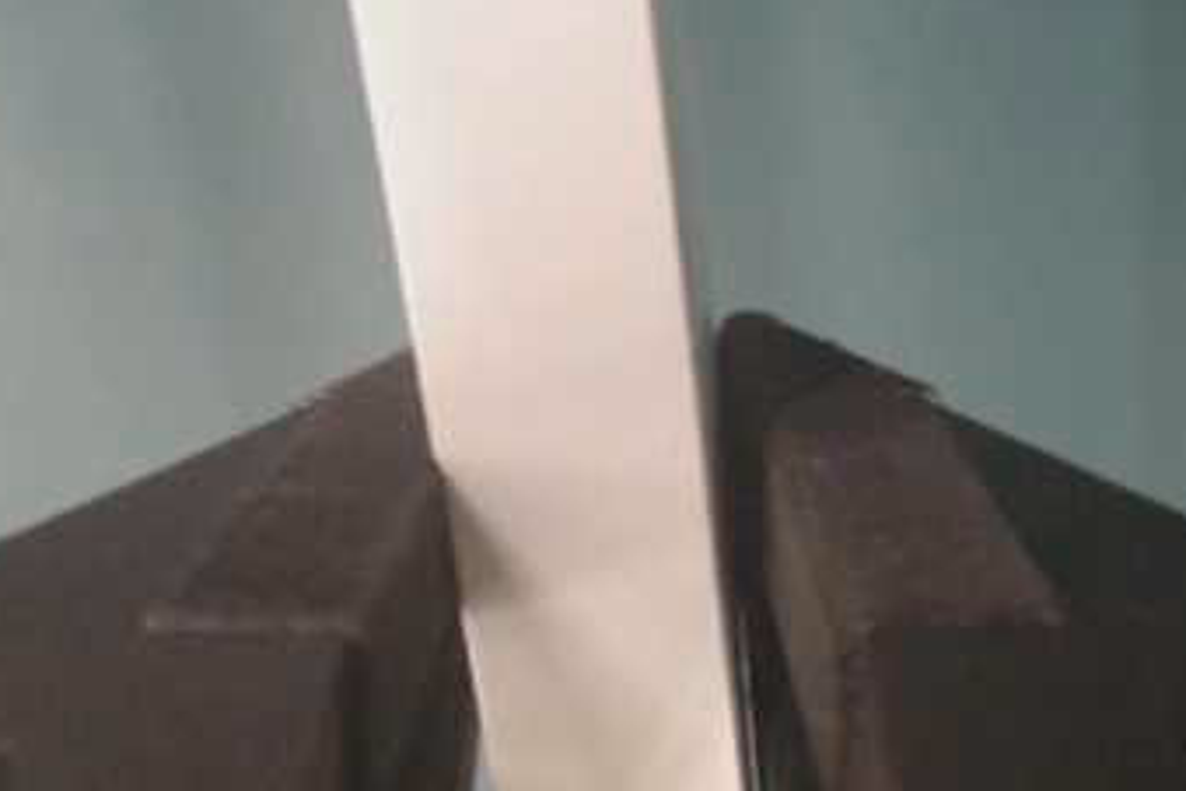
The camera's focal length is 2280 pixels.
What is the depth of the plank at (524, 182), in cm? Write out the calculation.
Actual span ≈ 1.5 cm
Opposite edges: (388, 203), (668, 162)
Span in the image = √((668 - 388)² + (203 - 162)²) = 283 px
Depth = focal length × actual span / span in the image = 2280 × 1.5 / 283 = 12.1 cm
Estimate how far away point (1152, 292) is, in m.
0.357
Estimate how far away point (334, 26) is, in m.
0.347
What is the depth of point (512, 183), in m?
0.117
